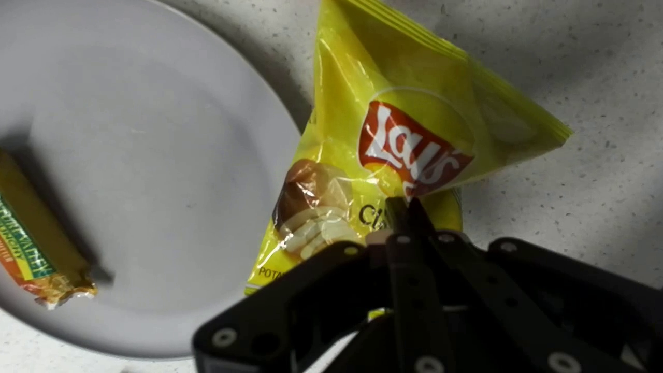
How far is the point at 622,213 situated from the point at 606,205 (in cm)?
1.3

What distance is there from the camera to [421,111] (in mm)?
139

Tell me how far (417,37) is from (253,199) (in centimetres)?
15.2

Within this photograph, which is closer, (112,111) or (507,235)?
(112,111)

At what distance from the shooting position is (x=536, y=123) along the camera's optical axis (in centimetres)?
14.6

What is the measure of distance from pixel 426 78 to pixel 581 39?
127mm

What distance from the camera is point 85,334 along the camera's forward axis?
293mm

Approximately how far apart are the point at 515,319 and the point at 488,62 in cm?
17.1

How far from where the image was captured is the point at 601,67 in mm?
213

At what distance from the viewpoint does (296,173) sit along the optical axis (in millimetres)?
180

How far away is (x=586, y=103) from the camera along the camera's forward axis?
22.2 centimetres

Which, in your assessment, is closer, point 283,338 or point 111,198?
point 283,338

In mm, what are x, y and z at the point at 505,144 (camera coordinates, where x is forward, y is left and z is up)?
(149, -67, 15)

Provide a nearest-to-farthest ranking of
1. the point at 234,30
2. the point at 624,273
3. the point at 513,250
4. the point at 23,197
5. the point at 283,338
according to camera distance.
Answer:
the point at 283,338 → the point at 513,250 → the point at 234,30 → the point at 23,197 → the point at 624,273

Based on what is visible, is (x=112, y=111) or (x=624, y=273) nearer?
(x=112, y=111)

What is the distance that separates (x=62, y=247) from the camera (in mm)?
253

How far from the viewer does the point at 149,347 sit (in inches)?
11.75

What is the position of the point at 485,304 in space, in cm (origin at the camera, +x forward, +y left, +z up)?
(8.7, -3.4, -2.8)

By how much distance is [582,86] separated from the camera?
0.218 metres

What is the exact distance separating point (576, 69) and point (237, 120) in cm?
19.8

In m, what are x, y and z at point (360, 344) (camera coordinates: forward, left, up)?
(0.083, -0.006, -0.036)

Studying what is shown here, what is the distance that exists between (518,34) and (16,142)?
1.006 feet

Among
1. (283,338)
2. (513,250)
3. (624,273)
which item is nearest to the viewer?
(283,338)
